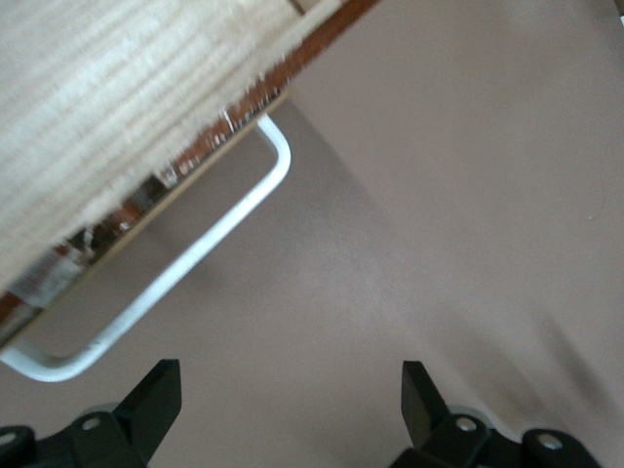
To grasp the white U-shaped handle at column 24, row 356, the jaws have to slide left.
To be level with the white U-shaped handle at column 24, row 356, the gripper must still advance 0.9 cm.
